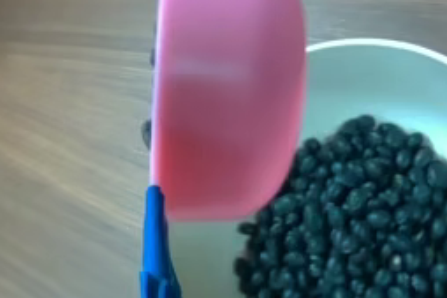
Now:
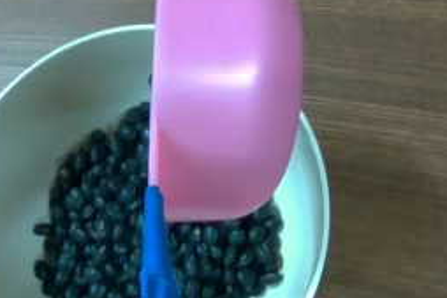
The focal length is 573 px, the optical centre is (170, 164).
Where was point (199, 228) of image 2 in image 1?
[399, 256]
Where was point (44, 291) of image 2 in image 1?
[241, 289]
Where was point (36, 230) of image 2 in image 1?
[241, 228]
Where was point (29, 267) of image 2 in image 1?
[229, 262]
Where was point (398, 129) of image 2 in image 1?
out of view
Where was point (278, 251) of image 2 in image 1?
out of view
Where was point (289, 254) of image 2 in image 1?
out of view
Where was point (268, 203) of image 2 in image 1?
out of view
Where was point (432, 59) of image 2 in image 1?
out of view
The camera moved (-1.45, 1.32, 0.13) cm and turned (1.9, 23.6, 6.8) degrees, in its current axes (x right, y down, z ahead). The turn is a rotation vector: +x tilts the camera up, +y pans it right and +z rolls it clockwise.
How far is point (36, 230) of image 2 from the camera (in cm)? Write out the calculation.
In image 1: (241, 228)
Lens distortion: small
Without the rotation = (241, 228) rotated by (-1.9, -23.6, -6.8) degrees = (9, 255)
Shift in x = 9 - 36 = -27 px
Pixels from centre = 9 - 170 = -161 px
Depth = (focal length * move right - pixels from centre * move ahead) / shift = (573 * (-1.45) - (-161) * 0.13) / (-27) = (-830.85 - (-20.93)) / (-27) = -809.92 / (-27) = 30.0 cm
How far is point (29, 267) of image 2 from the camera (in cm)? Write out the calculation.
In image 1: (229, 262)
Lens distortion: small
Without the rotation = (229, 262) rotated by (-1.9, -23.6, -6.8) degrees = (0, 293)
Shift in x = 0 - 29 = -29 px
Pixels from centre = 0 - 170 = -170 px
Depth = (focal length * move right - pixels from centre * move ahead) / shift = (573 * (-1.45) - (-170) * 0.13) / (-29) = (-830.85 - (-22.1)) / (-29) = -808.75 / (-29) = 27.9 cm
